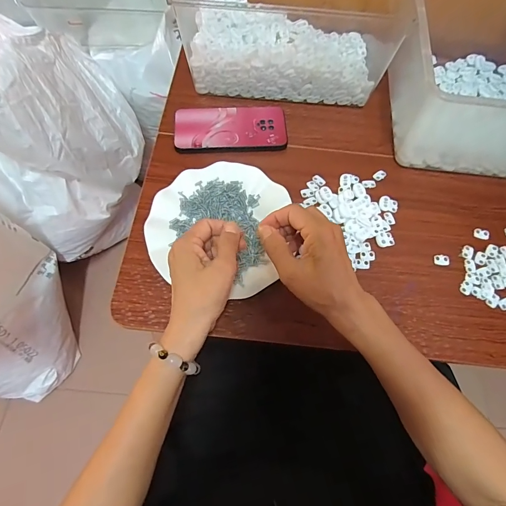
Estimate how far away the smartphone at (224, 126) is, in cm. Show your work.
Edge pixels: (174, 130), (286, 127)
Real size across the view ≈ 16.7 cm
Size in the image = √((286 - 174)² + (130 - 127)²) = 112 px
Focal length ≈ 330 px
Depth = focal length · real size / size in the image = 330 · 16.7 / 112 = 49.2 cm
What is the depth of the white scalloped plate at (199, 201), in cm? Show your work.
Edge pixels: (152, 202), (291, 202)
Real size across the view ≈ 17.9 cm
Size in the image = 291 - 152 = 139 px
Depth = focal length · real size / size in the image = 330 · 17.9 / 139 = 42.5 cm
